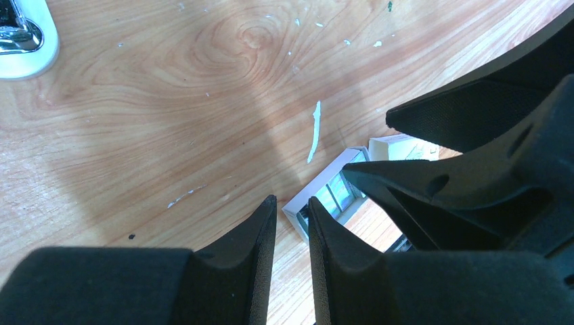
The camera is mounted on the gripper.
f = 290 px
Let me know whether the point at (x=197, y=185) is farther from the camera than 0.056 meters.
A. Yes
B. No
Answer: A. Yes
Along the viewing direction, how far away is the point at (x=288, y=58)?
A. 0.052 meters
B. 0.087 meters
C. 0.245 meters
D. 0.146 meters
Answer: D. 0.146 meters
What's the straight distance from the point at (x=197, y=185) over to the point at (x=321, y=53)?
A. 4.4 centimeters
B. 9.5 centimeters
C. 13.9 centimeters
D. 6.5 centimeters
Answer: B. 9.5 centimeters
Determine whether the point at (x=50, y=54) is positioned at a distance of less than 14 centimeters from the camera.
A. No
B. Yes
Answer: B. Yes
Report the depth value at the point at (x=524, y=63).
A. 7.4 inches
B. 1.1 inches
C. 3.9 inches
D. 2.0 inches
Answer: C. 3.9 inches
